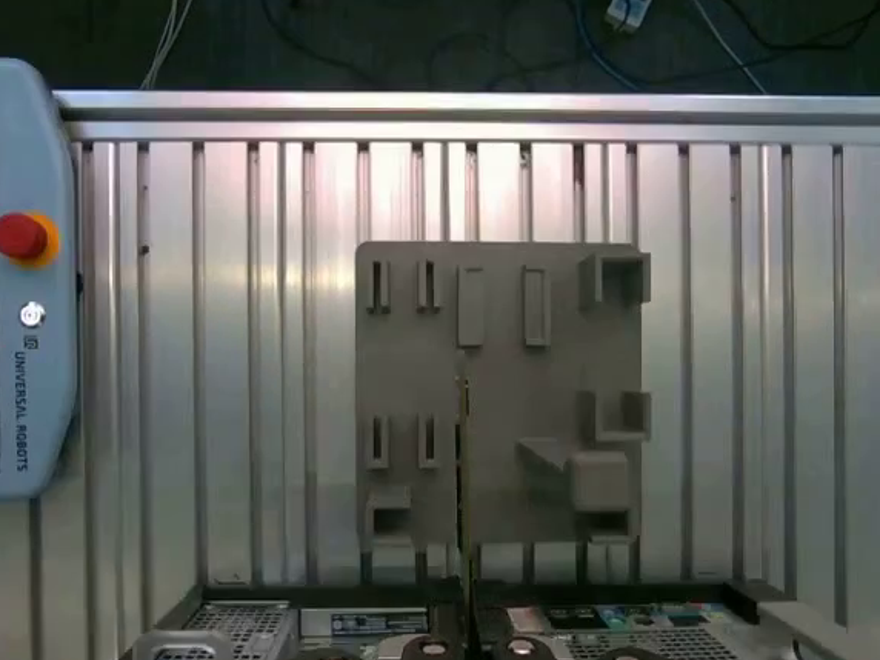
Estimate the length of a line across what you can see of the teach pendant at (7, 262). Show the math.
True size ≈ 29.0 cm
Opposite edges: (7, 60), (7, 497)
Apparent size = 497 − 60 = 437 px
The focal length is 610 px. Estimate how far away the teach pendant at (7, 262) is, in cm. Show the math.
Depth = focal length × true size ÷ apparent size = 610 × 29.0 ÷ 437 = 40.5 cm
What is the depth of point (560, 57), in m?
1.278
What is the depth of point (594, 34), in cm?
127.9
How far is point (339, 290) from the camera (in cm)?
44.2
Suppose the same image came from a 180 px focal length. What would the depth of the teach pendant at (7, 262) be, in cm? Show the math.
Depth = focal length × true size ÷ apparent size = 180 × 29.0 ÷ 437 = 11.9 cm
